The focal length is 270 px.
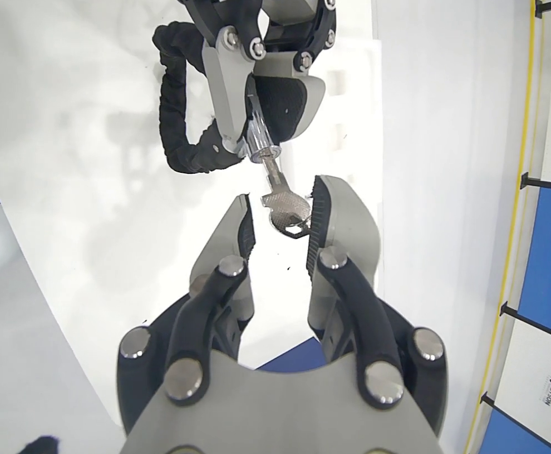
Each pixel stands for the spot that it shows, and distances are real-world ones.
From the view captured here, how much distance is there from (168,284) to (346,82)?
1.458ft

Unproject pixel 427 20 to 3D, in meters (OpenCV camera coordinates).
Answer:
(0.793, -1.082, 1.192)

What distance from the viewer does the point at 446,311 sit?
7.125ft

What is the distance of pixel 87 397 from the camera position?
107.9 centimetres

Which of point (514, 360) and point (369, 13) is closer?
point (369, 13)

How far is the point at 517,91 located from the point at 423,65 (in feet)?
4.212

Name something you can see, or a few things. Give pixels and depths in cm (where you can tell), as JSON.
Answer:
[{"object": "lock", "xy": [256, 133], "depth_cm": 14.3}, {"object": "black braided cable", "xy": [173, 96]}]

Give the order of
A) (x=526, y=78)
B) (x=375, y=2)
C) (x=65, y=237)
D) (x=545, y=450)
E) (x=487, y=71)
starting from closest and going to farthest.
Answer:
(x=65, y=237) < (x=375, y=2) < (x=487, y=71) < (x=526, y=78) < (x=545, y=450)

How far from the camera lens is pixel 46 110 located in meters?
0.300

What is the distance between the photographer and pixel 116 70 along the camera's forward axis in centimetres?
31.5

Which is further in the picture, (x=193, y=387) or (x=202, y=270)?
(x=202, y=270)

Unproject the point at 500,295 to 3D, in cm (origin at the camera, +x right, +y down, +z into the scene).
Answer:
(241.2, 76.5, 269.8)

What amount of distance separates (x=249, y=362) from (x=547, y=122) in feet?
10.196

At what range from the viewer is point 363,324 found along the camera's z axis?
6.9 centimetres

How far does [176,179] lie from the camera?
0.391 metres

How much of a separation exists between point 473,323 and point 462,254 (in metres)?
0.973

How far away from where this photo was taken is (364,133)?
1.564ft

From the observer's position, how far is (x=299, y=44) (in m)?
0.133
